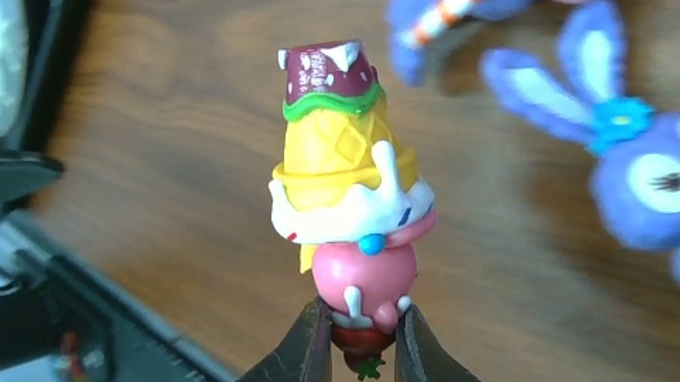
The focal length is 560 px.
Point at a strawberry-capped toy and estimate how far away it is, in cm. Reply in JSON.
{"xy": [351, 197], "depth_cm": 12.1}
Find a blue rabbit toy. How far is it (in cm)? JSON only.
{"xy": [677, 186], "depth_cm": 12.3}
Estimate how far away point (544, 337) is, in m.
0.188
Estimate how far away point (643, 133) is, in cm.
13.1
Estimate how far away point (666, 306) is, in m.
0.159
